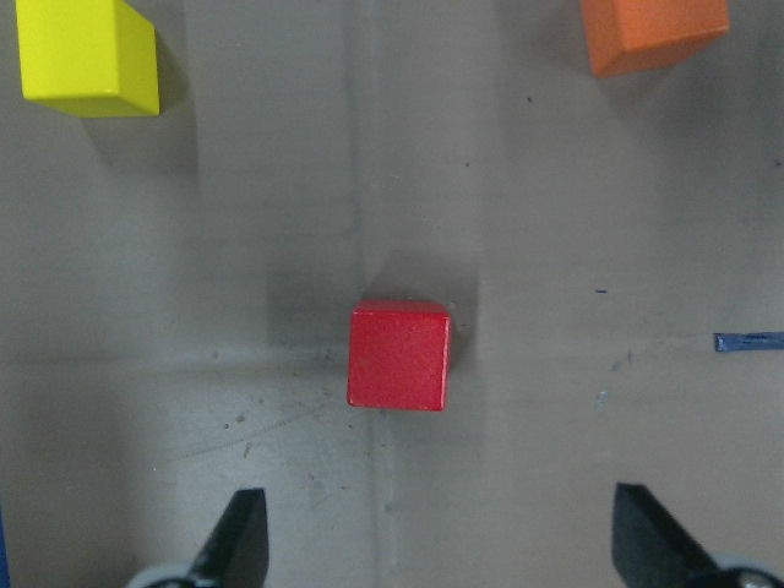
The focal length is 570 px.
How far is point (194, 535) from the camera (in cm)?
34.7
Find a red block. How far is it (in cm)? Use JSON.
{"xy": [398, 349], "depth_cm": 28.0}
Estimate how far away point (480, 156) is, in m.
0.316
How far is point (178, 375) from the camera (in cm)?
33.6
